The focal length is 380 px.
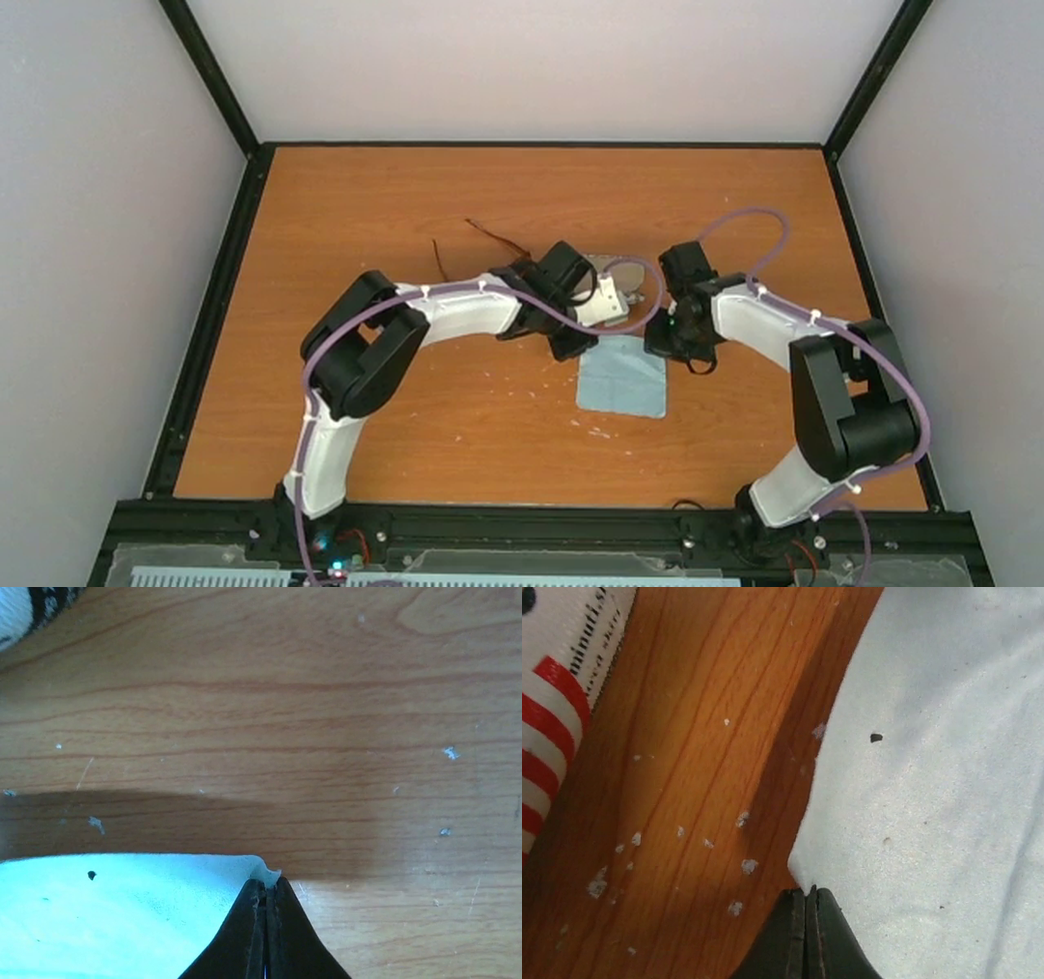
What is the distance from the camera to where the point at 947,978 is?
104 millimetres

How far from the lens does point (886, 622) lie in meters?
0.117

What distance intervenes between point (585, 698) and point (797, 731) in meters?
0.058

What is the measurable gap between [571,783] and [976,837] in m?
0.121

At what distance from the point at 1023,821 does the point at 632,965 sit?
0.396 ft

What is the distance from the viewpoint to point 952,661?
115 millimetres

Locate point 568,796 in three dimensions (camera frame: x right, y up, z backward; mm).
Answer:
(-64, -4, -114)

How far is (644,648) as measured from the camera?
0.392ft

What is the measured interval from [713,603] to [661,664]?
2.6cm

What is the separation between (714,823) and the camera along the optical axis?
11.2 centimetres

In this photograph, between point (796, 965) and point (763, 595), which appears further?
point (763, 595)

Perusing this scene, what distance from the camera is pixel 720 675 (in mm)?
118

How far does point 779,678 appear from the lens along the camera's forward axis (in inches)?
4.61

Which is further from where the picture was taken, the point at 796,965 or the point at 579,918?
the point at 579,918

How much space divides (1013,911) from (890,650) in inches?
3.37

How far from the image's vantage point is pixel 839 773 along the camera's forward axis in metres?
0.112

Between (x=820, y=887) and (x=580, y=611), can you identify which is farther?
(x=820, y=887)

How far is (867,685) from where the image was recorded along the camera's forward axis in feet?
0.377

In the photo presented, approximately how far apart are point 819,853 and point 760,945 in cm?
4.7

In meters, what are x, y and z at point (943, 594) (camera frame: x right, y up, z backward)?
(0.052, 0.061, -0.118)

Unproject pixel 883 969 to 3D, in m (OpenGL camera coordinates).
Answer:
(0.029, -0.052, -0.105)
